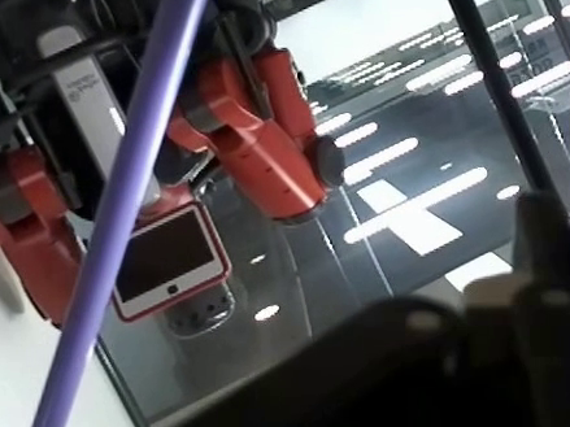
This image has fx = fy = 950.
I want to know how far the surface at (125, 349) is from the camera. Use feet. I'd estimate 11.5 feet.
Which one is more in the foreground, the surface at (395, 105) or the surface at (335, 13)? The nearer one is the surface at (335, 13).
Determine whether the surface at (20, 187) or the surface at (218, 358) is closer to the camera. The surface at (20, 187), by the look of it.
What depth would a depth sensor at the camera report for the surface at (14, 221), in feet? Close to 7.1 feet.
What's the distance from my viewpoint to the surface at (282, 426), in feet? The surface at (282, 426) sits about 0.3 feet away.
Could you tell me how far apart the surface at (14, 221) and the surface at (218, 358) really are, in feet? Around 5.9 feet.
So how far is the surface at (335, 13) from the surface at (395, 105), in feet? Just about 3.4 feet.
